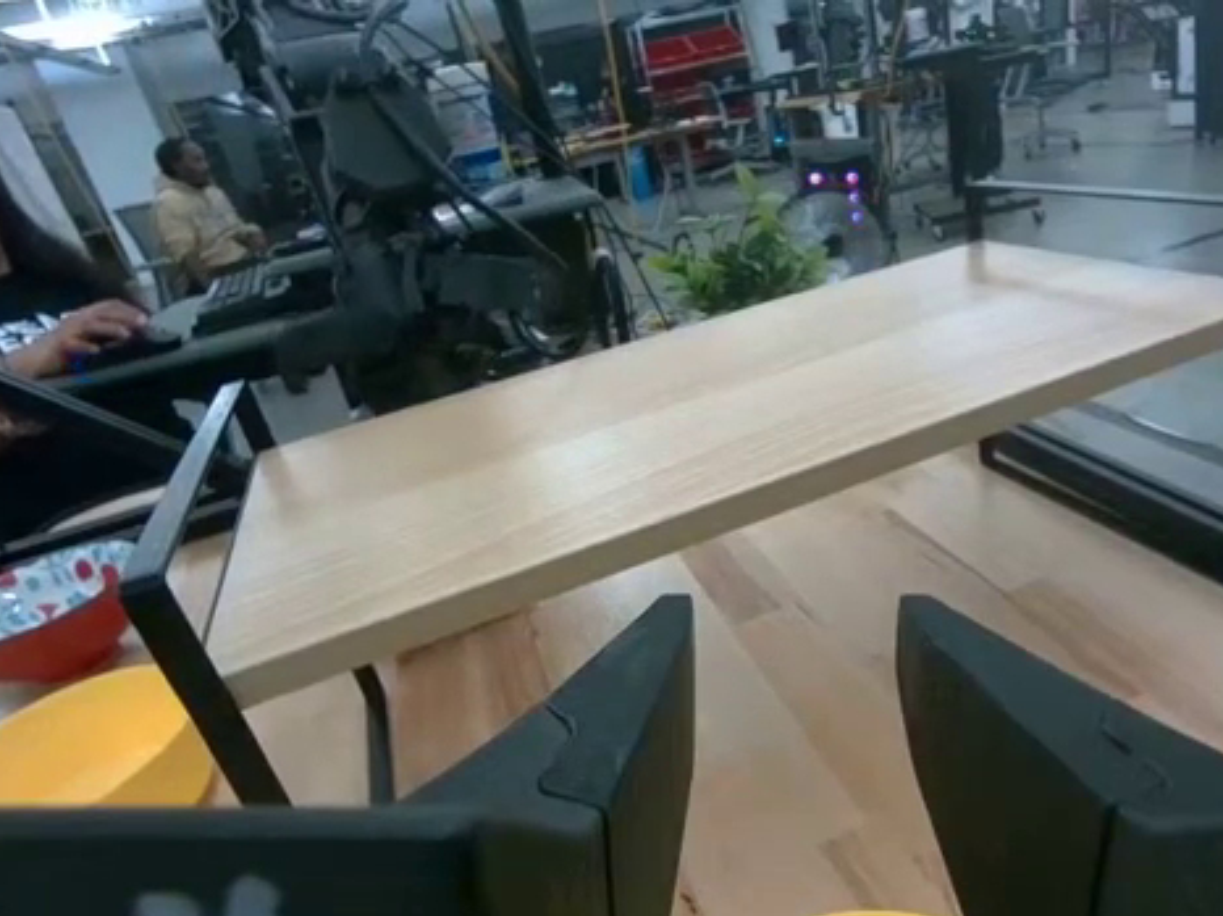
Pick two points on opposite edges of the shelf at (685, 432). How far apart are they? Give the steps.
Physical size ≈ 39.2 cm
Edge pixels: (225, 590), (1164, 270)
Size in the image = √((1164 - 225)² + (590 - 270)²) = 992 px
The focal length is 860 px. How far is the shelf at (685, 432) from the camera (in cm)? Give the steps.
Depth = focal length · physical size / size in the image = 860 · 39.2 / 992 = 34.0 cm
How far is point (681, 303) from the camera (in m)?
0.749
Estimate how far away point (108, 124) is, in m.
3.063
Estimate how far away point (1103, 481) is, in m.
0.481
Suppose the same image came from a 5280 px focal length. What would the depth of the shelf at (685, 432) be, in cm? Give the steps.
Depth = focal length · physical size / size in the image = 5280 · 39.2 / 992 = 208.6 cm
